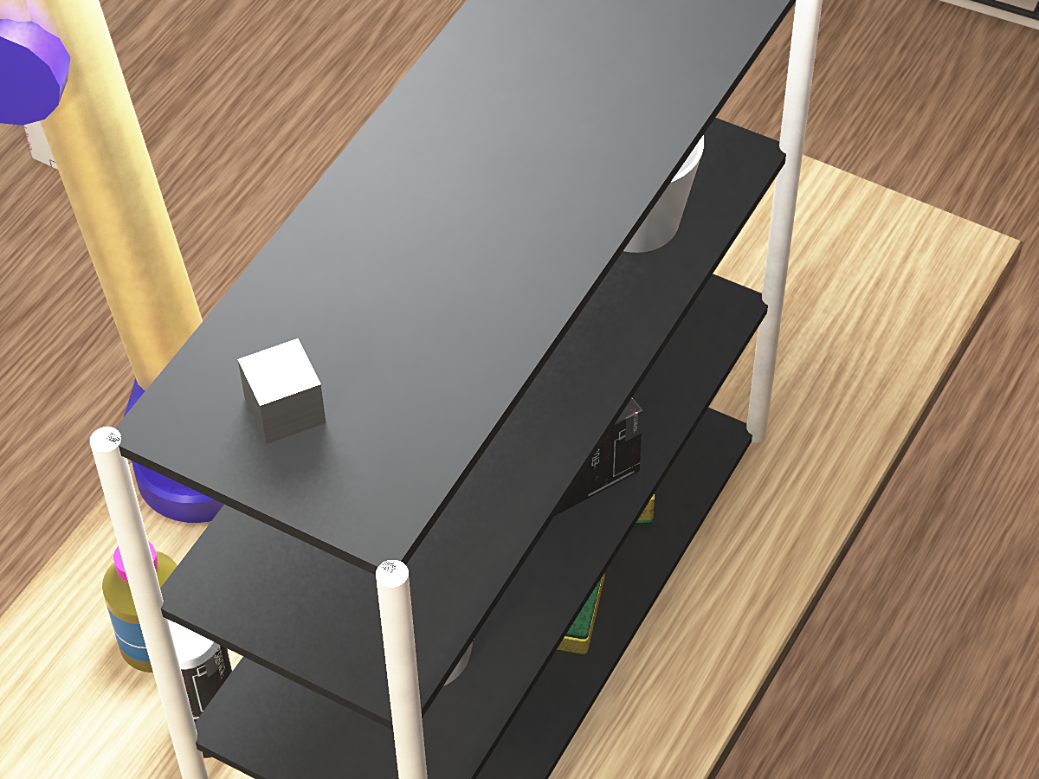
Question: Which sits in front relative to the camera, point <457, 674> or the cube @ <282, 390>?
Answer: cube @ <282, 390>

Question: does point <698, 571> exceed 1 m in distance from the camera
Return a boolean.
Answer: True

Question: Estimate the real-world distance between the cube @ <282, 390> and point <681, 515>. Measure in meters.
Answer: 0.63

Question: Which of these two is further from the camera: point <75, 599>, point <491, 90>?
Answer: point <75, 599>

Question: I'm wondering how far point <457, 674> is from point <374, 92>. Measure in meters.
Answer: 2.00

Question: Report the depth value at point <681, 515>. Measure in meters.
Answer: 1.73

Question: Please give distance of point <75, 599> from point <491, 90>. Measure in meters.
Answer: 0.59

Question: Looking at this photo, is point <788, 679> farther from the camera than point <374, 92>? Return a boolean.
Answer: False

